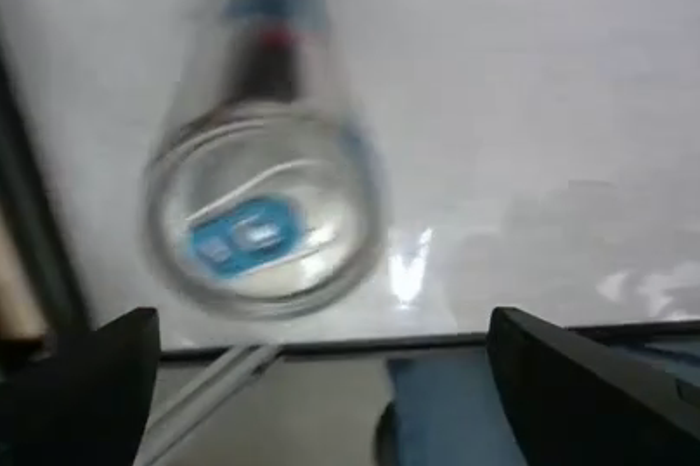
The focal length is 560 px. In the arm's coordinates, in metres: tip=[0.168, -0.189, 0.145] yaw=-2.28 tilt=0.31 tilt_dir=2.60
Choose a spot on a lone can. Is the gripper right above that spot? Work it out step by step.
Lone can: at (262, 226)
Spot straight below the gripper: (312, 281)
Error right in the picture ≈ -0.010 m
Error up in the picture ≈ 0.015 m
Picture right, in the arm's axes = (cos(yaw), sin(yaw)) = (cos(-2.28), sin(-2.28)) = (-0.651, -0.759)
Picture up, in the arm's axes = (-sin(yaw), cos(yaw)) = (0.759, -0.651)
Move = error right × picture right + error up × picture up = -0.010 × (-0.651, -0.759) + 0.015 × (0.759, -0.651) = (0.018, -0.002) m
New position = tip + move = (0.168, -0.189) + (0.018, -0.002) = (0.186, -0.191) m
Distance to move = √(0.018² + (-0.002)²) = 0.018 m
Lined up (within 0.02 m)? 0.018 < 0.02, so yes
